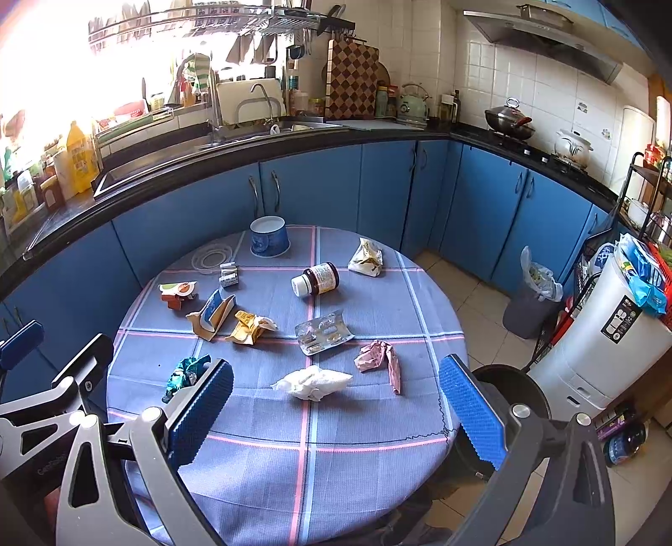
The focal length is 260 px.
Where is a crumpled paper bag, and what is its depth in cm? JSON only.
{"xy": [368, 262], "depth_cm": 45.6}
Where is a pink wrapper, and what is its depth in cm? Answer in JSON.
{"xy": [378, 359], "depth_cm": 32.1}
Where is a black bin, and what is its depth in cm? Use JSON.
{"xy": [510, 389], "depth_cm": 38.7}
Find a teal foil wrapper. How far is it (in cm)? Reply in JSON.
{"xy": [184, 374], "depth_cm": 27.2}
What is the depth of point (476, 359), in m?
1.00
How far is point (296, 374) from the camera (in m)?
0.28
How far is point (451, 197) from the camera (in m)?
1.29
